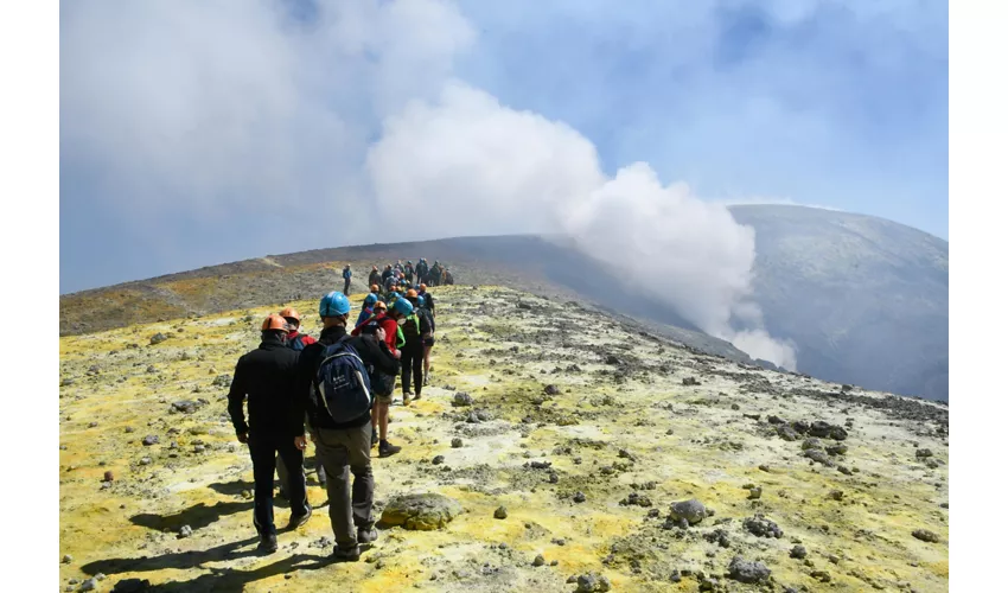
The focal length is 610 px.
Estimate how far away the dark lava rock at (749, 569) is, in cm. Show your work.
Edges: (728, 566), (770, 576)
Actual span ≈ 39.4 cm
Span in the image = √((770 - 728)² + (576 - 566)²) = 43 px
Depth = focal length × actual span / span in the image = 610 × 39.4 / 43 = 558.9 cm
